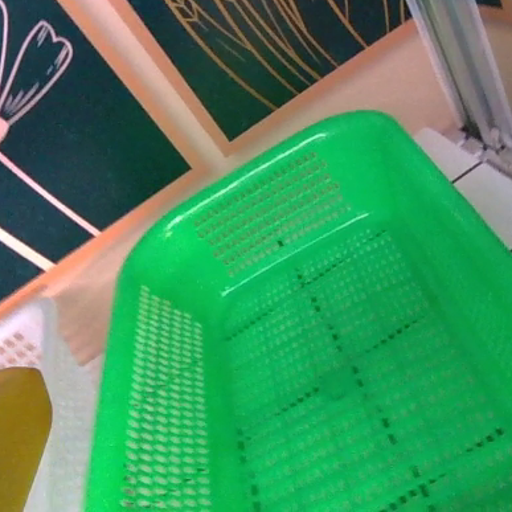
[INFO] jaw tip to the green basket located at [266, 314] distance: 37.1 cm.
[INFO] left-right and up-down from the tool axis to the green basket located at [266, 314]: Left 2.5 cm, down 22.1 cm.
